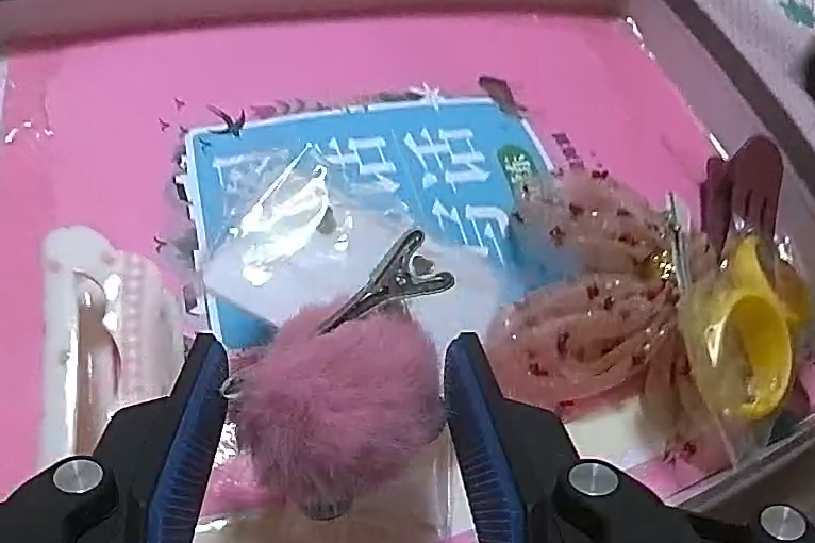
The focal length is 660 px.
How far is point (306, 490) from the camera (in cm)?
9.9
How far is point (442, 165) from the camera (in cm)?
21.7
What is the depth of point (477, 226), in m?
0.205
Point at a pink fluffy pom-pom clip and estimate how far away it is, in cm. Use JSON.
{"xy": [335, 413], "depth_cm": 9.7}
